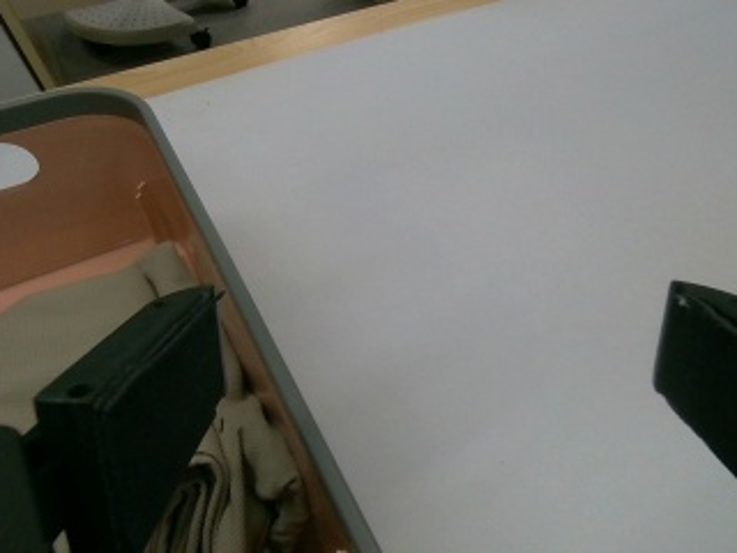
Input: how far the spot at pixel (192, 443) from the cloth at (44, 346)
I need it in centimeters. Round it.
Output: 16 cm.
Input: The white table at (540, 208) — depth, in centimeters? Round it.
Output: 30 cm.
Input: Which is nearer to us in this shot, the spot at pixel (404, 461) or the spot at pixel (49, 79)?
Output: The spot at pixel (404, 461).
